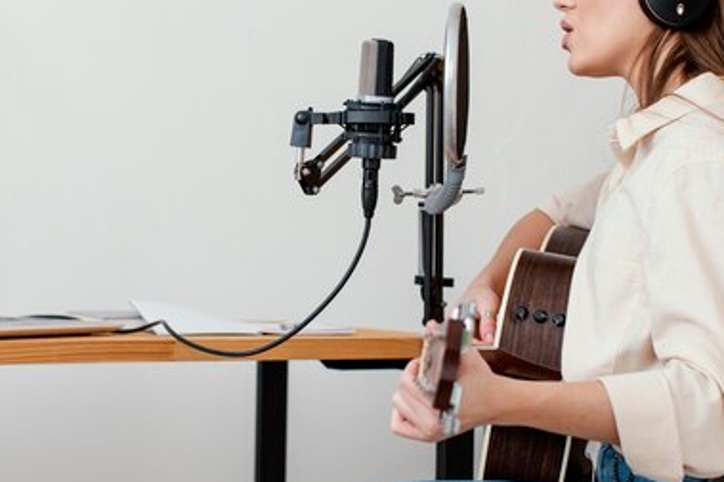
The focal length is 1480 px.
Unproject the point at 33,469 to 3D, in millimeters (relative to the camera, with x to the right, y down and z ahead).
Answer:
(-599, 417, 2737)

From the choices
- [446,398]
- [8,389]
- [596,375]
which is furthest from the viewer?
[8,389]

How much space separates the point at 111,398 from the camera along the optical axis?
2.80 meters

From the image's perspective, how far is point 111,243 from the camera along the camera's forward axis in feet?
9.10

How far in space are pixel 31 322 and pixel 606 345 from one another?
74cm

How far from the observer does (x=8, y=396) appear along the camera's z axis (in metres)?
2.71

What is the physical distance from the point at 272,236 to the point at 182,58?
0.39 metres

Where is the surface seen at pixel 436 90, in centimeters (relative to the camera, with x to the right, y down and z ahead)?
(9, -18, 181)

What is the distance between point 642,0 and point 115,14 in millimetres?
1387

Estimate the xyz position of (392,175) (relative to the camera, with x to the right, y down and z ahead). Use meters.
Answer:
(0.06, -0.14, 3.04)

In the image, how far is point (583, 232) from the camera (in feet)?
6.88

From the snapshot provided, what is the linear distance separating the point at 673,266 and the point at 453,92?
0.37m

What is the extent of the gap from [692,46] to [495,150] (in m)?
1.50

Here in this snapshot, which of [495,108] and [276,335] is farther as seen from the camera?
[495,108]

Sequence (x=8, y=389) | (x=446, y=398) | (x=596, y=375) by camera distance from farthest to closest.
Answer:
(x=8, y=389) > (x=596, y=375) > (x=446, y=398)

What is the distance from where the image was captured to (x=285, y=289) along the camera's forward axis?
2931 mm

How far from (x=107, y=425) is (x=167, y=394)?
0.13 m

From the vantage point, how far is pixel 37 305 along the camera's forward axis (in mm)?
2709

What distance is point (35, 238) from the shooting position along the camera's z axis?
2718 mm

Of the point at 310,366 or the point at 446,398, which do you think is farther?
the point at 310,366

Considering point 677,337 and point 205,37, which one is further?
point 205,37

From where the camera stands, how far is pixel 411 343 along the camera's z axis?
2061 millimetres

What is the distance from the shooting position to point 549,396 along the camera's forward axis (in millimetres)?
1290
